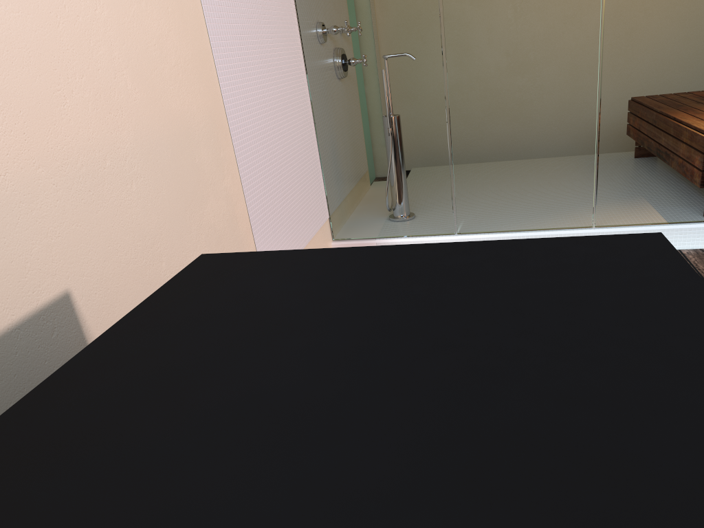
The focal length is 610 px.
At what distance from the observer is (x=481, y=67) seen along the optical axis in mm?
2833

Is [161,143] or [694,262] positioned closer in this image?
[161,143]

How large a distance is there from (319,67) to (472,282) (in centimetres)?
238

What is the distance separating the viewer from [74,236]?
1.28 m

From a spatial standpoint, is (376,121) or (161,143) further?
(376,121)

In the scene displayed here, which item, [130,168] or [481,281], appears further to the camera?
[130,168]

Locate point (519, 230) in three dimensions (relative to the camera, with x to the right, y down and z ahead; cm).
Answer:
(86, -30, 312)

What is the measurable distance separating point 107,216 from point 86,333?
274 millimetres

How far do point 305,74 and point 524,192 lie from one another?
1230 mm

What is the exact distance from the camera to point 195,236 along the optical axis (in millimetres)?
1800

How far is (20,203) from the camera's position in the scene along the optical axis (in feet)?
3.72

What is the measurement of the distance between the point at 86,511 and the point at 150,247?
3.69ft

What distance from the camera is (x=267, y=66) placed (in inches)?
97.4

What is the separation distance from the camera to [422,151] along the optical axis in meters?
3.04

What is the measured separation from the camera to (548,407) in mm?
571

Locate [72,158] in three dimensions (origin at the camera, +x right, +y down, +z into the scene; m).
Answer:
(-0.59, -0.27, 1.28)

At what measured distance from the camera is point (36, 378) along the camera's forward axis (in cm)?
116

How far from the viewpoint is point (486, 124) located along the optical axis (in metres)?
2.93

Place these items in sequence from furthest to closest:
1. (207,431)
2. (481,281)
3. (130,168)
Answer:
(130,168) → (481,281) → (207,431)

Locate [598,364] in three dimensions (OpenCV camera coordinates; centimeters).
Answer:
(25, 8, 63)

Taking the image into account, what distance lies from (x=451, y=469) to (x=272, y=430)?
0.18 metres

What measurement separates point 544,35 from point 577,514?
2.72 meters

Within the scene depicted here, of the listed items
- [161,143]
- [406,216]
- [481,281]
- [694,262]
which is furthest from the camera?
[406,216]
